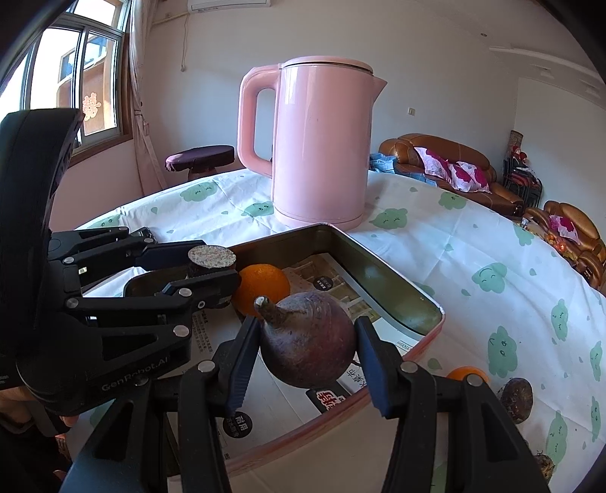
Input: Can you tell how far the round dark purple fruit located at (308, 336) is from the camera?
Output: 93 millimetres.
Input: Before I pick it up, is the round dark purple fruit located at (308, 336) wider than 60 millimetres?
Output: No.
